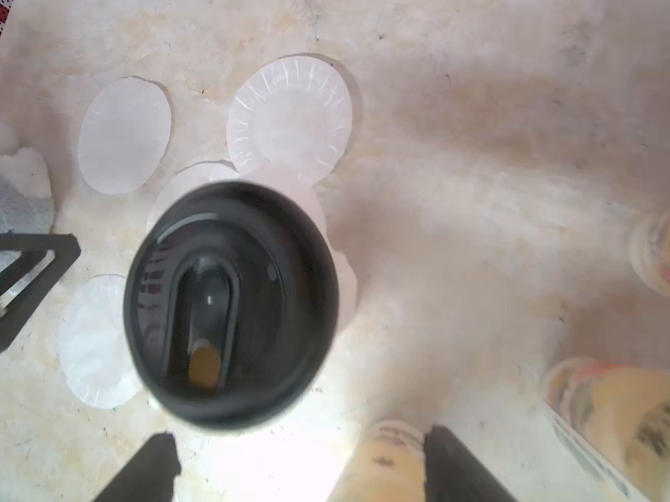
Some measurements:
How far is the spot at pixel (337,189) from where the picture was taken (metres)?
Roughly 0.318 m.
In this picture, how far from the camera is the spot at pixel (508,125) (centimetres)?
It's about 30.1 cm away.
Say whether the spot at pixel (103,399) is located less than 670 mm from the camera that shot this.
yes
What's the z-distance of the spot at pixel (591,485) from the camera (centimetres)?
Estimated at 26.5 cm.
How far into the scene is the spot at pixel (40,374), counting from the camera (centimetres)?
Estimated at 35.1 cm.
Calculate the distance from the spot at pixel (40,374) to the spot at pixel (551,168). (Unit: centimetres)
My estimate is 50.2 cm.
